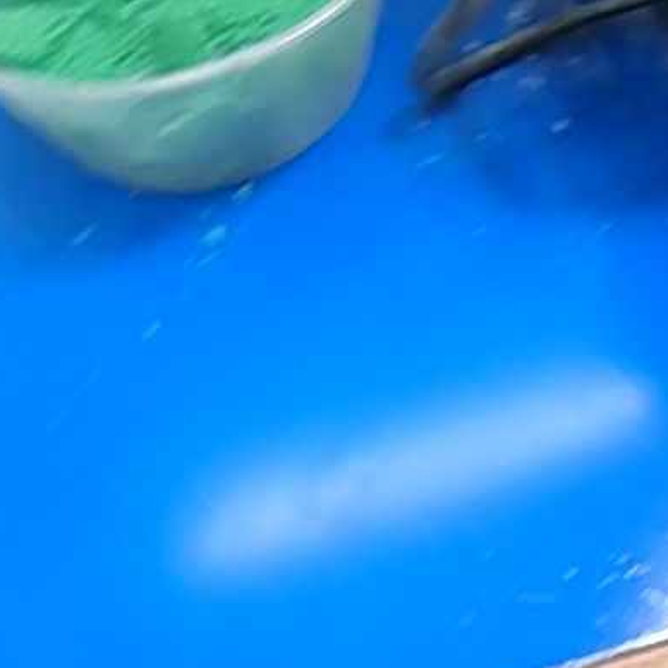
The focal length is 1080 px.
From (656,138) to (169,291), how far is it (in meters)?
0.166

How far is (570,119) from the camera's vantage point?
0.355 m

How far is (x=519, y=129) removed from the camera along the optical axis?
358 millimetres

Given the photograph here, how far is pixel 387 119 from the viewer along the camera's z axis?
0.363m

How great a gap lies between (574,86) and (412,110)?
0.186ft

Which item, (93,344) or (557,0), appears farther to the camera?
(557,0)

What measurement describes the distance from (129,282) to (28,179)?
0.057 meters

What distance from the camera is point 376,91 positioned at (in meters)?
0.367

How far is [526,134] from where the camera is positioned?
0.357 m

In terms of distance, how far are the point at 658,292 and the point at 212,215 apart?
5.72 inches

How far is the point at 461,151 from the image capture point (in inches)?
14.03

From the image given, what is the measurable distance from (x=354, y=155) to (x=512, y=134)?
0.177ft

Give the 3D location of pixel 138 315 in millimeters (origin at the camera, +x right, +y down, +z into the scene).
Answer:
(-60, -6, 340)

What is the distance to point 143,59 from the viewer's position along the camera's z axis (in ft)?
1.119

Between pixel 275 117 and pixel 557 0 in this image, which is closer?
pixel 275 117

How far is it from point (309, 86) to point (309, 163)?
0.027 metres

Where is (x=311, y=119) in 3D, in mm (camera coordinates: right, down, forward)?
(-8, -72, 356)

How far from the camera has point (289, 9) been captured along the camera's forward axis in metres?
0.347

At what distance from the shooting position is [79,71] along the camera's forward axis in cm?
34.3

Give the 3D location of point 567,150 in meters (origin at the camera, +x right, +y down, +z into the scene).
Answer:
(0.078, -0.061, 0.352)
